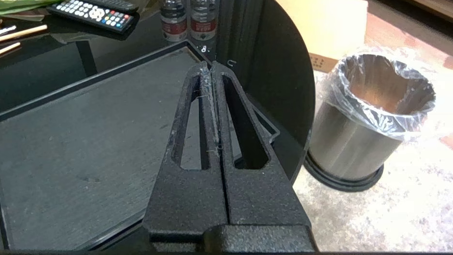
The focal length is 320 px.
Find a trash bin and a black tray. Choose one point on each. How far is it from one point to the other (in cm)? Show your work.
Trash bin: at (367, 124), depth ≈ 62.2 cm
Black tray: at (103, 118), depth ≈ 45.4 cm
Offset in the image plane ≈ 47.8 cm
Depth offset = 62.2 - 45.4 = 16.8 cm
Total distance = √(offset in the image plane² + depth offset²) = √(47.8² + 16.8²) = 50.7 cm
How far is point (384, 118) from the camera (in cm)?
61.6
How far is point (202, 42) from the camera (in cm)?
58.5
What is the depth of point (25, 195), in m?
0.372
